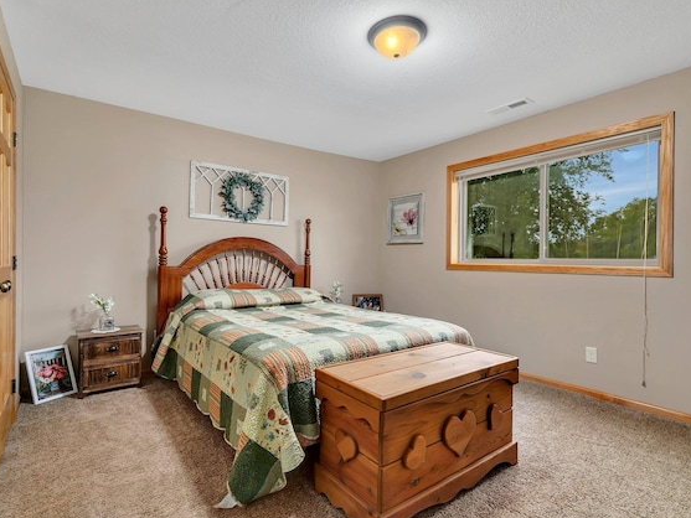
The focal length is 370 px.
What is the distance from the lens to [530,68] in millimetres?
2447

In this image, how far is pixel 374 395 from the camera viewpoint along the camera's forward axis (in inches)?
53.7

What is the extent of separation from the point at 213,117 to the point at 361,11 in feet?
6.03

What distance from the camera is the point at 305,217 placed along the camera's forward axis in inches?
162

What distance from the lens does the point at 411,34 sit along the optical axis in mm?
1974

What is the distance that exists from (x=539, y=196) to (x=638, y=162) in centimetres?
70

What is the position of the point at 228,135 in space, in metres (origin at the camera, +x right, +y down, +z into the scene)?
(-1.14, -1.20, 3.59)

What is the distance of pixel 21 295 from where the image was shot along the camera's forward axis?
8.45ft

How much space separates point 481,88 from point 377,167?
2152 millimetres

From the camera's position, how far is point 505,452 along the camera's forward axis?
185 cm

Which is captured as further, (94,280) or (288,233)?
(288,233)

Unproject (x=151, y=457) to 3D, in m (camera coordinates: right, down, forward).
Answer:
(-0.99, 1.02, 1.85)

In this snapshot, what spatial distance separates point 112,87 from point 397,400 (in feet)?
9.60

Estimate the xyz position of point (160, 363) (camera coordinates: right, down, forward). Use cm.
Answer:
(-145, 82, 284)

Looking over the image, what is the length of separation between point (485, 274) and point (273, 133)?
8.06ft

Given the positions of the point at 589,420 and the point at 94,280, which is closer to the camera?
the point at 589,420

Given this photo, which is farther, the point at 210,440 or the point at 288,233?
the point at 288,233

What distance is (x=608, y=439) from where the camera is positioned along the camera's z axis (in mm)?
2200

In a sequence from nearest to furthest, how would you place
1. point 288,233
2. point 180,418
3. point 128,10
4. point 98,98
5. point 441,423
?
point 441,423 → point 128,10 → point 180,418 → point 98,98 → point 288,233

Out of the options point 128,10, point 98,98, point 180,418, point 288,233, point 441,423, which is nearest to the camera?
point 441,423

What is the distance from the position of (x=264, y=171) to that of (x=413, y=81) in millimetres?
1796

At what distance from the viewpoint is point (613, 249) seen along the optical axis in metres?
2.90

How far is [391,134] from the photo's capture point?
3717 millimetres
